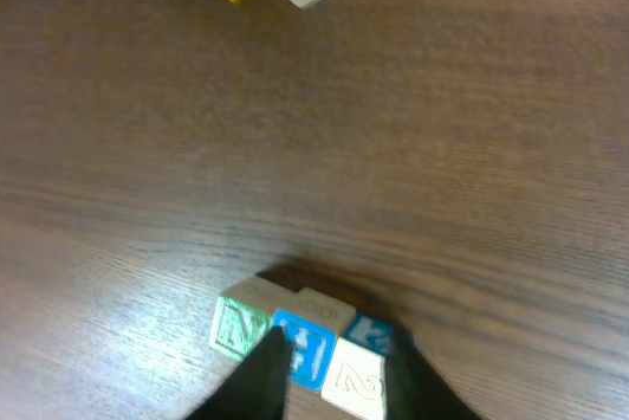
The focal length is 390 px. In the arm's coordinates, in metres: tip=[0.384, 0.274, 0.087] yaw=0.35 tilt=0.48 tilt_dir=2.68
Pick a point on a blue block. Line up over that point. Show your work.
Blue block: pixel (315, 341)
Going straight down, the gripper lands at: (399, 264)
Error right in the picture ≈ -0.031 m
Error up in the picture ≈ -0.029 m
Picture right, in the arm's axes = (cos(yaw), sin(yaw)) = (cos(0.35), sin(0.35)) = (0.939, 0.343)
Picture up, in the arm's axes = (-sin(yaw), cos(yaw)) = (-0.343, 0.939)
Move = error right * picture right + error up * picture up = -0.031 * (0.939, 0.343) + (-0.029) * (-0.343, 0.939) = (-0.019, -0.038) m
Goal = tip + move = (0.384, 0.274) + (-0.019, -0.038) = (0.365, 0.236) m
Length of the move = sqrt((-0.019)^2 + (-0.038)^2) = 0.042 m
Lined up before the move (within 0.02 m)? 0.042 >= 0.02, so no
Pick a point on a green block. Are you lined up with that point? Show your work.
Green block: pixel (240, 325)
Going straight down, the gripper lands at: (399, 264)
Error right in the picture ≈ -0.068 m
Error up in the picture ≈ -0.028 m
Picture right, in the arm's axes = (cos(yaw), sin(yaw)) = (cos(0.35), sin(0.35)) = (0.939, 0.343)
Picture up, in the arm's axes = (-sin(yaw), cos(yaw)) = (-0.343, 0.939)
Move = error right * picture right + error up * picture up = -0.068 * (0.939, 0.343) + (-0.028) * (-0.343, 0.939) = (-0.054, -0.050) m
Goal = tip + move = (0.384, 0.274) + (-0.054, -0.050) = (0.330, 0.224) m
Length of the move = sqrt((-0.054)^2 + (-0.050)^2) = 0.074 m
Lined up (within 0.02 m)? 0.074 >= 0.02, so no
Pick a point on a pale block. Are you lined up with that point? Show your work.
Pale block: pixel (354, 389)
Going straight down, the gripper lands at: (399, 264)
Error right in the picture ≈ -0.014 m
Error up in the picture ≈ -0.049 m
Picture right, in the arm's axes = (cos(yaw), sin(yaw)) = (cos(0.35), sin(0.35)) = (0.939, 0.343)
Picture up, in the arm's axes = (-sin(yaw), cos(yaw)) = (-0.343, 0.939)
Move = error right * picture right + error up * picture up = -0.014 * (0.939, 0.343) + (-0.049) * (-0.343, 0.939) = (0.004, -0.051) m
Goal = tip + move = (0.384, 0.274) + (0.004, -0.051) = (0.388, 0.223) m
Length of the move = sqrt(0.004^2 + (-0.051)^2) = 0.051 m
Lined up (within 0.02 m)? 0.051 >= 0.02, so no
